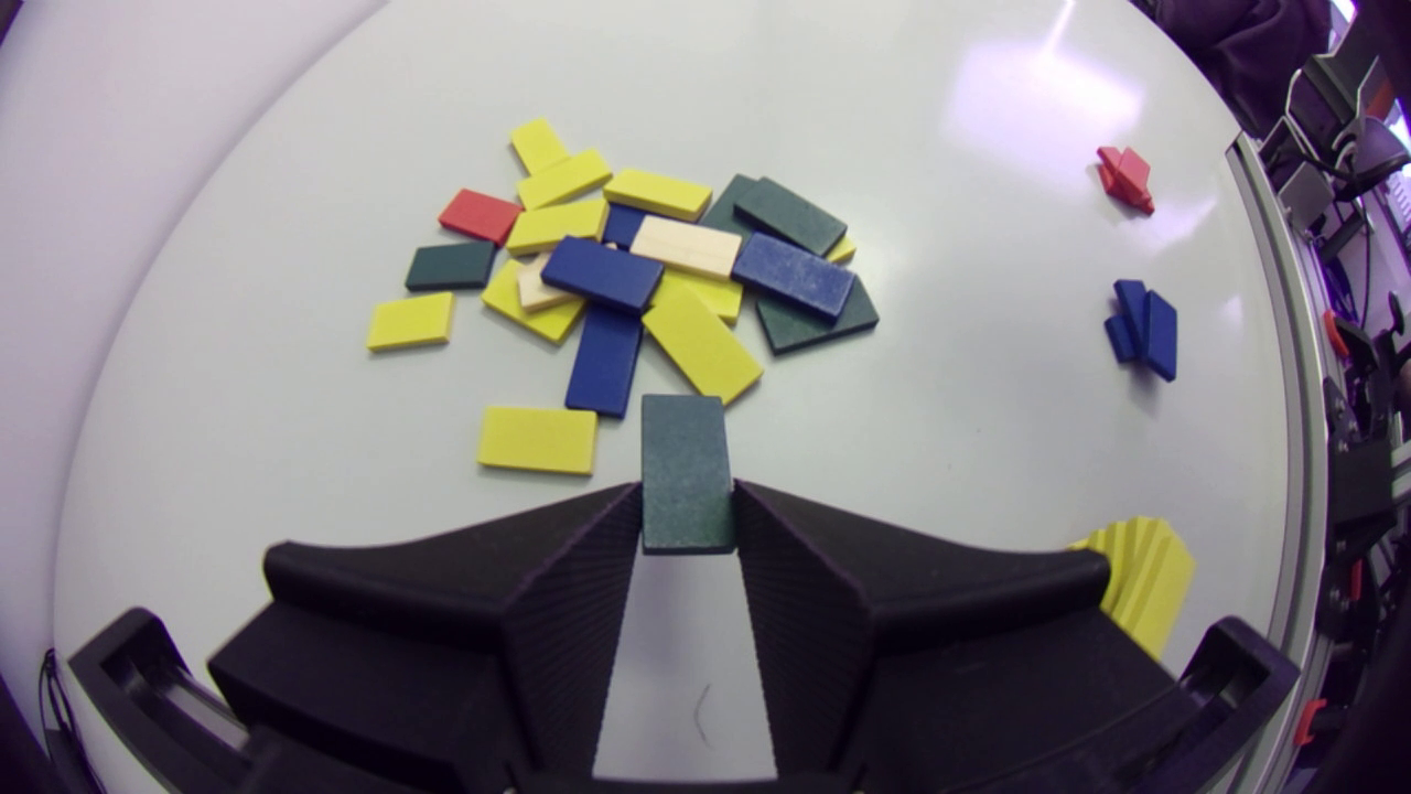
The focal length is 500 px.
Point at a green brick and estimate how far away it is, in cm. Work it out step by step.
Position in the image: (687, 473)
Edges: (642, 475), (730, 474)
Span in the image = √((730 - 642)² + (475 - 474)²) = 88 px
True span ≈ 2.3 cm
Depth = focal length · true span / span in the image = 500 · 2.3 / 88 = 13.1 cm
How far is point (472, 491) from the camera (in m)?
0.163
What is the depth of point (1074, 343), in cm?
16.9
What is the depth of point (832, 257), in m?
0.185
